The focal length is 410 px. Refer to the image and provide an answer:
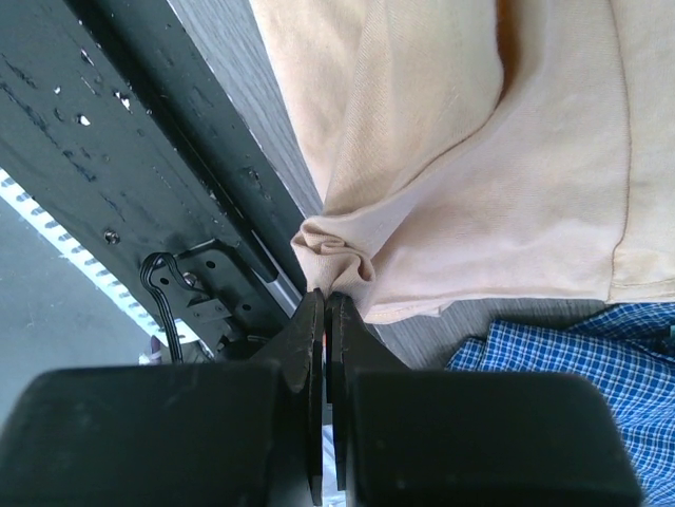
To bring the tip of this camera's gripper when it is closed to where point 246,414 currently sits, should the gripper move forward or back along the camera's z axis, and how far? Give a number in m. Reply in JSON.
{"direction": "back", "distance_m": 0.117}

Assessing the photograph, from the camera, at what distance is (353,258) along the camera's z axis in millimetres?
150

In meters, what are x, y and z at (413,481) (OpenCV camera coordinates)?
(0.005, 0.016, 0.029)

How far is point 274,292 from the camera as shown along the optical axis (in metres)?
0.282

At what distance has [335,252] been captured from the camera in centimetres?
14.8

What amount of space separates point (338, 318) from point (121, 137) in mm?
179

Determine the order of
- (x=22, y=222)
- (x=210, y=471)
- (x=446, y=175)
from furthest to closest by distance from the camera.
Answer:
(x=22, y=222)
(x=446, y=175)
(x=210, y=471)

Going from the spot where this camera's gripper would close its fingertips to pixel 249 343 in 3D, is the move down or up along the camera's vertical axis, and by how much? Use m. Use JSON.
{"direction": "down", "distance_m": 0.044}

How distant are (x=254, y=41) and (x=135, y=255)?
0.518 ft

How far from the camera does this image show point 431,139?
0.532 ft

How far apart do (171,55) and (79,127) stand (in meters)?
0.065

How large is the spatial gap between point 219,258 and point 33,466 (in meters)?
0.238

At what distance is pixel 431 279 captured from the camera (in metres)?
0.225

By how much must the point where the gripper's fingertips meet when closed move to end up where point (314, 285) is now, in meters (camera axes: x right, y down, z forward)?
(-0.006, -0.006, -0.002)

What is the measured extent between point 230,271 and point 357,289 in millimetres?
140

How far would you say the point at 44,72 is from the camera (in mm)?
204

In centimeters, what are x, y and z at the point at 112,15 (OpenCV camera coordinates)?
(-10.8, -11.4, 19.5)

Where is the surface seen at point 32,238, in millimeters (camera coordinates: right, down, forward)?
(-208, -10, 277)

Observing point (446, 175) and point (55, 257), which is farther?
point (55, 257)

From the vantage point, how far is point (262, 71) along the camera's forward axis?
0.190 m

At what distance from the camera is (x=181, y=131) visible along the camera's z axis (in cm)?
22.9

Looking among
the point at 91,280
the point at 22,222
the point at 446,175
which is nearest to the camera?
the point at 446,175

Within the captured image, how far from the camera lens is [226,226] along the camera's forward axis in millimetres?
249

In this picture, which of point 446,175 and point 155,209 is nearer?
point 446,175

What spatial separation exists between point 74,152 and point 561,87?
24.9cm

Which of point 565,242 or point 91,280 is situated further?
point 91,280

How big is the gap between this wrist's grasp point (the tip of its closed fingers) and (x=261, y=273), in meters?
0.130
